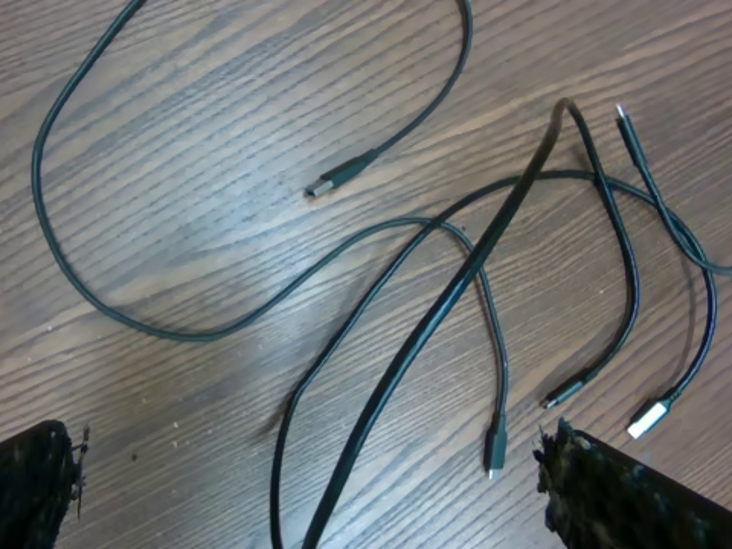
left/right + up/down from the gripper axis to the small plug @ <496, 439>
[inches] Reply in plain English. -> Aligning the claw with the small plug @ <496, 439> in the gripper frame takes 4.4 inches to the right and 6.2 inches down.
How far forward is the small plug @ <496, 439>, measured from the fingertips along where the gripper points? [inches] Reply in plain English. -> The axial distance from the jaws to the small plug @ <496, 439> is 6.4 inches.
